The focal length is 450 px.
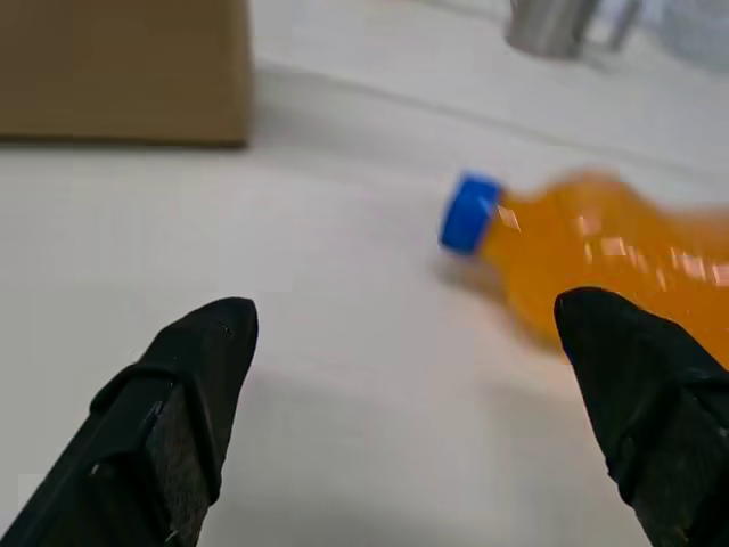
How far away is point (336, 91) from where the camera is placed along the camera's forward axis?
278mm

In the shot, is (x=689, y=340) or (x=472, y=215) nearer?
(x=689, y=340)

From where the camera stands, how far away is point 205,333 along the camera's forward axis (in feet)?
0.256

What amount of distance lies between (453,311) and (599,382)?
77 millimetres

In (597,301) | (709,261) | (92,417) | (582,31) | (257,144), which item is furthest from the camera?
(582,31)

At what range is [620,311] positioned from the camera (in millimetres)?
84

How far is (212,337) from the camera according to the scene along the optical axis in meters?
0.078

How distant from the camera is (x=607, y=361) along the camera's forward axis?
0.081 metres

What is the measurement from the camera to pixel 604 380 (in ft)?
0.271

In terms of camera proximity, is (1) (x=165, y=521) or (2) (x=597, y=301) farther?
(2) (x=597, y=301)

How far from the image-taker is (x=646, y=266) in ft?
0.449

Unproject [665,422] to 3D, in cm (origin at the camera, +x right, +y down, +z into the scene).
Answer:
(4.7, 2.3, 6.8)

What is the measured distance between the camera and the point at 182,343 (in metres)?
0.073

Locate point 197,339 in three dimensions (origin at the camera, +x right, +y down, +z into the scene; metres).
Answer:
(-0.027, 0.011, 0.075)

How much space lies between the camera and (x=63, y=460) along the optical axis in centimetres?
5.7

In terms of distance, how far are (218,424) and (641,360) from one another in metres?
0.070

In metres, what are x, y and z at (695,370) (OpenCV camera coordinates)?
(0.049, 0.014, 0.064)

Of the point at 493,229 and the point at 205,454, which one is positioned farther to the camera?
the point at 493,229

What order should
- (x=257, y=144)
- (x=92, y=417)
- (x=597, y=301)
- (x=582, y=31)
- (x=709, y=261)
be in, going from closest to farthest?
(x=92, y=417) → (x=597, y=301) → (x=709, y=261) → (x=257, y=144) → (x=582, y=31)
